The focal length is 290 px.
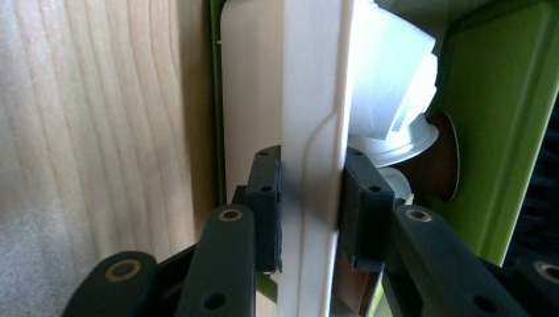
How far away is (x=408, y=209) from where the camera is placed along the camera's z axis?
0.070m

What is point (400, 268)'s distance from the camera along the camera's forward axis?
6.7 centimetres

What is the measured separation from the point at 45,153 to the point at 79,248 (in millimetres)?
27

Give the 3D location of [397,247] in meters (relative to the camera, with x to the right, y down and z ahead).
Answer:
(0.027, 0.021, 0.066)

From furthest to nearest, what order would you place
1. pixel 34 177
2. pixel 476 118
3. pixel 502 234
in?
pixel 476 118, pixel 502 234, pixel 34 177

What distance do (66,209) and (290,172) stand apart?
0.192ft

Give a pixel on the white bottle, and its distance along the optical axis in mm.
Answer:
(397, 73), 88 mm

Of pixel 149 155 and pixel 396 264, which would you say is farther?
pixel 149 155

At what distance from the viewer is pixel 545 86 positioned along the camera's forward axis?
0.099 m

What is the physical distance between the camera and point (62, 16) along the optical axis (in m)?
0.063

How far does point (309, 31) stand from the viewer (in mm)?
73

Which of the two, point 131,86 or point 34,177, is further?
point 131,86

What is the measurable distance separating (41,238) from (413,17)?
0.642ft

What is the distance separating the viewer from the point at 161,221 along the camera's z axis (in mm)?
107

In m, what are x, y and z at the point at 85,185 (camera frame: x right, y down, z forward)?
(-0.051, 0.007, 0.074)

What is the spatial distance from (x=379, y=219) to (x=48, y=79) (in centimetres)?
8.3

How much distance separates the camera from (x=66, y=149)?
0.223 feet

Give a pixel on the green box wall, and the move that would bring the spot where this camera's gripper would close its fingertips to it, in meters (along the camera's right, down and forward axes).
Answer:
(501, 132), offset (0.081, -0.017, 0.003)

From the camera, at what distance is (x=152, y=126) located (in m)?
0.096
